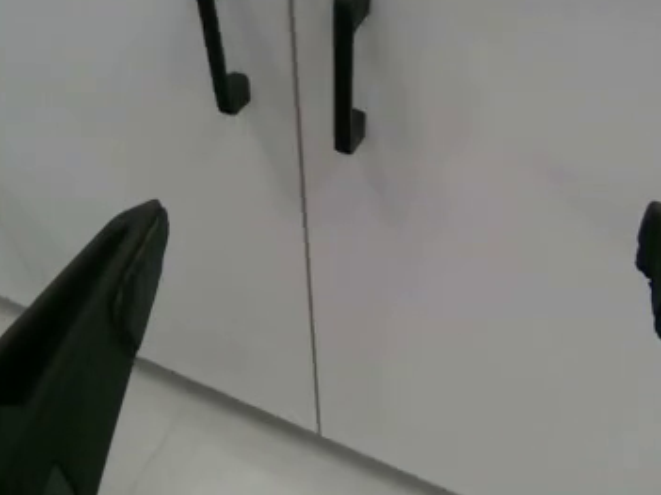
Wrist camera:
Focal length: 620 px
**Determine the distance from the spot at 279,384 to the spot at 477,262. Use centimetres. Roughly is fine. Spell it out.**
Thirty-four centimetres.

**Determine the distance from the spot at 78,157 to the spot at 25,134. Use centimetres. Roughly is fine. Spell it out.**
Six centimetres.

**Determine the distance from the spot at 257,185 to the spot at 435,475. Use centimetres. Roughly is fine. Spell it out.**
Thirty-nine centimetres.

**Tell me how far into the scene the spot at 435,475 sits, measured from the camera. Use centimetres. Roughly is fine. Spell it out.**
Sixty-four centimetres.

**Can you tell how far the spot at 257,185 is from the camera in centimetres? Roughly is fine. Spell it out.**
Forty-three centimetres.

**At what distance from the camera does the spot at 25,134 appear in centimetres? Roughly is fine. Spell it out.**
Fifty-four centimetres.

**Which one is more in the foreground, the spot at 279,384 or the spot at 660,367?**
The spot at 660,367.

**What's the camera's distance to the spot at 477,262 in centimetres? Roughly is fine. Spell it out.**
Thirty-eight centimetres.

